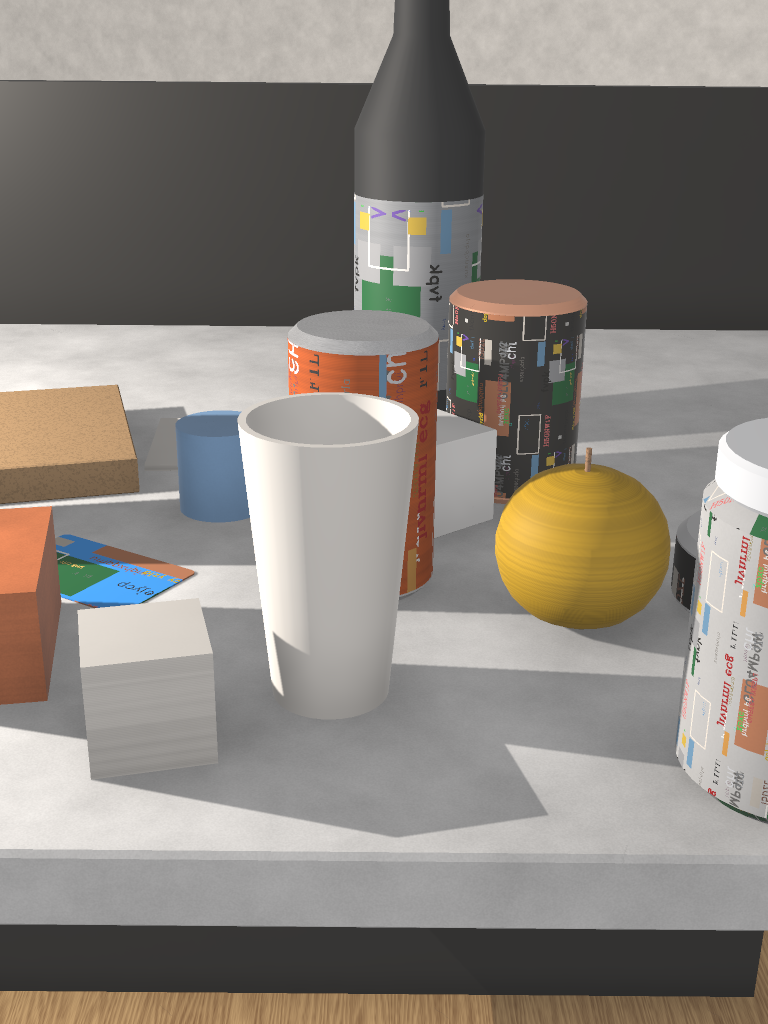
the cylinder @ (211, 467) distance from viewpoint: 63.6 cm
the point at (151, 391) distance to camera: 86.9 cm
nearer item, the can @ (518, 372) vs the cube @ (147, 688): The cube
